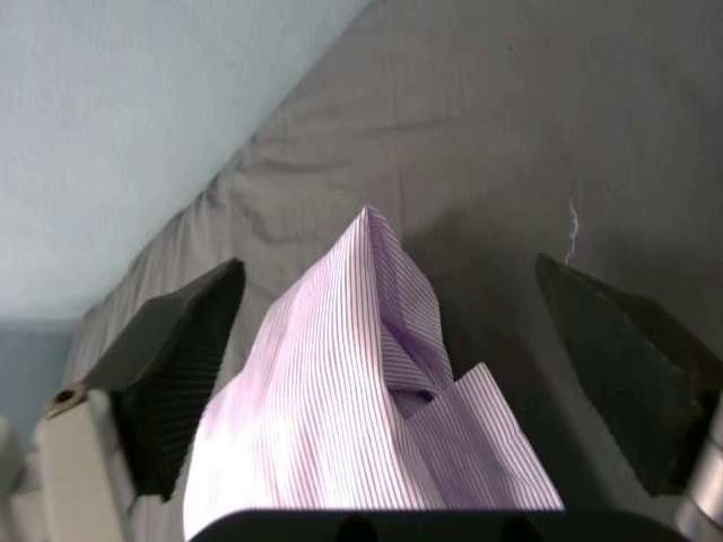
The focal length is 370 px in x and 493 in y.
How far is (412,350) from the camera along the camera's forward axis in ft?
0.770

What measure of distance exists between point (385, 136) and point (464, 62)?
0.267 ft

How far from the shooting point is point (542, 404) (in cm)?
20.3

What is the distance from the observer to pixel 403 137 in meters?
0.320

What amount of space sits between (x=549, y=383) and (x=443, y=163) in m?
0.143

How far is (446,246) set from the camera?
0.874 feet

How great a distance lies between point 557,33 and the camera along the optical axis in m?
0.243

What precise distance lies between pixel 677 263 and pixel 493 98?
0.462 ft

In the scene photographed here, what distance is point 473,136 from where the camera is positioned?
10.67 inches

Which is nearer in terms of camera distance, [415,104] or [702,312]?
[702,312]

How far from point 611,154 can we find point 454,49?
0.146 m

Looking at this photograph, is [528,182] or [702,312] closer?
[702,312]

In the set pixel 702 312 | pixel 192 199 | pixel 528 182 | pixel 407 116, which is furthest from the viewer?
pixel 192 199

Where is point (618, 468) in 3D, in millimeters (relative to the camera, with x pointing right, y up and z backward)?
(125, -70, -174)

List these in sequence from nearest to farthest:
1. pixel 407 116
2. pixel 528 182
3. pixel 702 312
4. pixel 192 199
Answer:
pixel 702 312, pixel 528 182, pixel 407 116, pixel 192 199

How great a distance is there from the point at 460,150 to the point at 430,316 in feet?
0.333

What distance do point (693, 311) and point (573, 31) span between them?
149 mm

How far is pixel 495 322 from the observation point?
23.1cm

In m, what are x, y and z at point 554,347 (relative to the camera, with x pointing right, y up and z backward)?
(0.110, -0.031, -0.205)

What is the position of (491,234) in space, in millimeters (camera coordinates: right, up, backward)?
(89, 19, -245)

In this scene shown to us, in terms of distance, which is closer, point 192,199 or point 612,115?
point 612,115

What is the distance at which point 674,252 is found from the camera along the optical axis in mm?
177

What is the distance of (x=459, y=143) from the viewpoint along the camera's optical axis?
0.913ft
